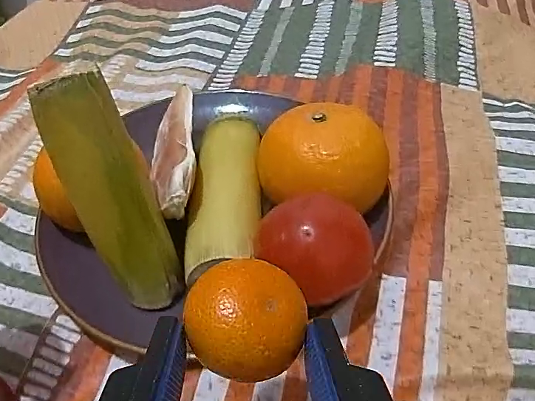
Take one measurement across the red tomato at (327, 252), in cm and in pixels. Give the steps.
Real size ≈ 4.8 cm
Edge pixels: (276, 206), (362, 285)
Apparent size = √((362 - 276)² + (285 - 206)²) = 117 px
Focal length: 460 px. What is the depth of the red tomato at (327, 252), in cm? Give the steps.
Depth = focal length · real size / apparent size = 460 · 4.8 / 117 = 18.9 cm
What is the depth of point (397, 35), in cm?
33.4
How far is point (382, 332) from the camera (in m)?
0.195
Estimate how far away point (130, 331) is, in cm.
19.7
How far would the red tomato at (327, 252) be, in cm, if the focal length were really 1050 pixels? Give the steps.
Depth = focal length · real size / apparent size = 1050 · 4.8 / 117 = 43.1 cm
